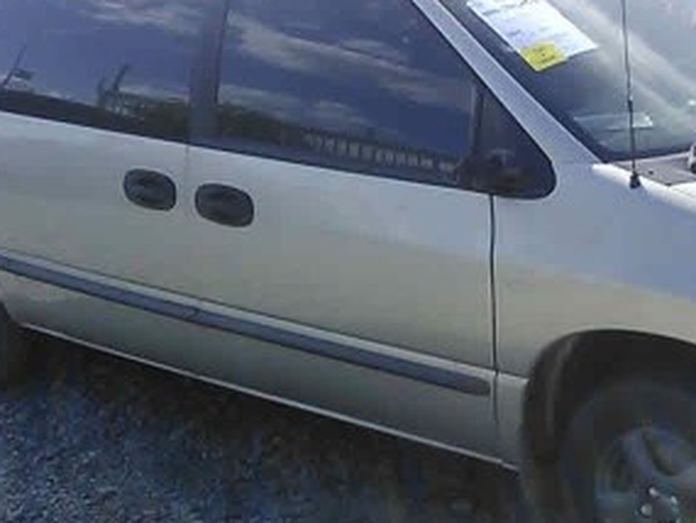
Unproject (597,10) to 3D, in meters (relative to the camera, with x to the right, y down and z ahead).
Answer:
(0.72, -0.72, 3.69)

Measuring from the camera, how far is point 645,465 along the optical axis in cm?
314

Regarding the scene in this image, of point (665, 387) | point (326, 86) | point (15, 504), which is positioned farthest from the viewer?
point (15, 504)

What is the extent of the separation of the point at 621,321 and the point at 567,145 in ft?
1.59

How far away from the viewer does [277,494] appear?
13.8 ft

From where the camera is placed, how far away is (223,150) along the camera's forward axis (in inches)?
154

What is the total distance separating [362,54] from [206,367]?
1.18 m

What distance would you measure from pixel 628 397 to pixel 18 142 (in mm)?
2435

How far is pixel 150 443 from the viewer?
15.3 feet

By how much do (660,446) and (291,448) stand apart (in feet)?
5.48

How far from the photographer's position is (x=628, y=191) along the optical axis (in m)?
3.09

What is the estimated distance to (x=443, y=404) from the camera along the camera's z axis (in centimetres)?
354

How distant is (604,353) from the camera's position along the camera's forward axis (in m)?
3.23

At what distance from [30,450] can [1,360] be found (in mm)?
502

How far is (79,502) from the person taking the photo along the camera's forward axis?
435cm

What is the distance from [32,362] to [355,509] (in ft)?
5.78

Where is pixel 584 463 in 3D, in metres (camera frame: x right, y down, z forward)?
(0.60, 0.52, 3.25)

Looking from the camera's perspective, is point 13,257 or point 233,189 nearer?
point 233,189

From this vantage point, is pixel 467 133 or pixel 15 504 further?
pixel 15 504

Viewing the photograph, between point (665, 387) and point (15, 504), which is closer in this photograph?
point (665, 387)

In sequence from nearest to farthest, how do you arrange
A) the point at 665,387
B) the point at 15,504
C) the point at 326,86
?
the point at 665,387, the point at 326,86, the point at 15,504

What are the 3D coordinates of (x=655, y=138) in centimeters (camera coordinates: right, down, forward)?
(79, -32, 329)

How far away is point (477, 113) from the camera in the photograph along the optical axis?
11.1ft
